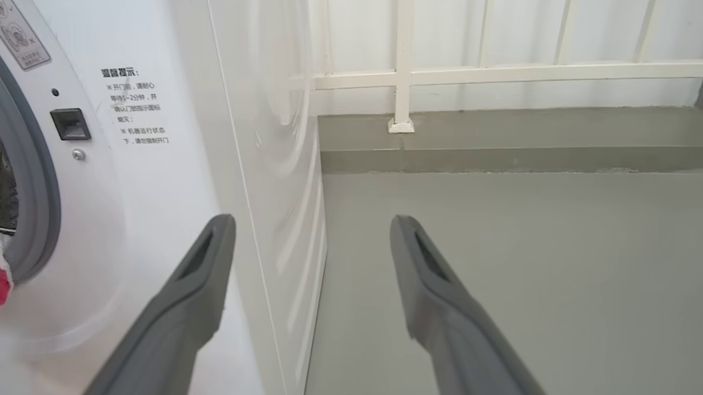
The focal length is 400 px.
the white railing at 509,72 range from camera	98.4 centimeters
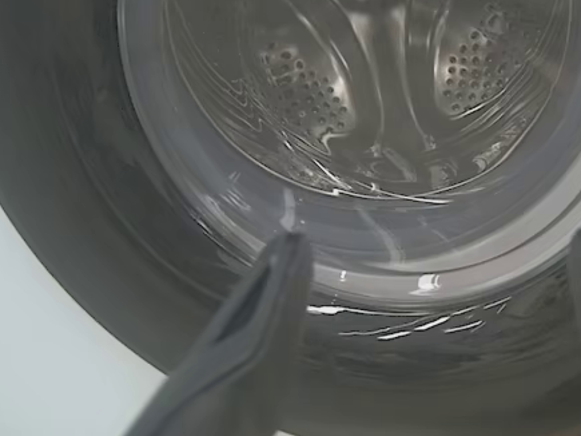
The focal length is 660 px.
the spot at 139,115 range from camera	42.7 centimeters
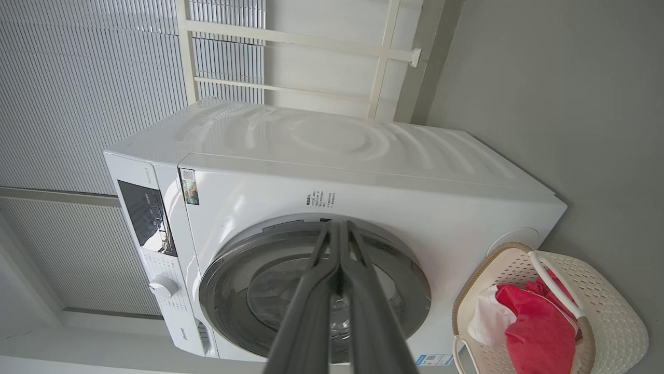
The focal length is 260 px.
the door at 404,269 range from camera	44.7 centimeters
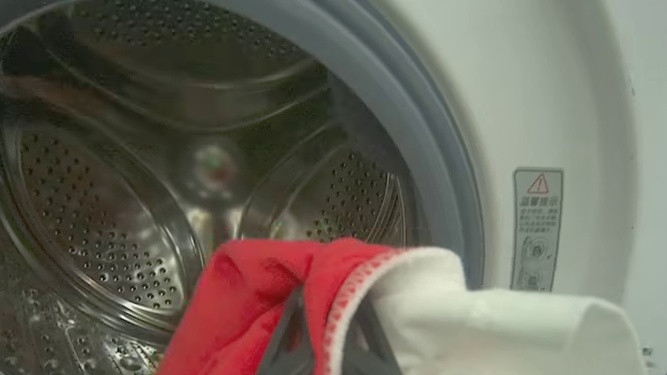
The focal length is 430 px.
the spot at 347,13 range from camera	17.1 centimeters
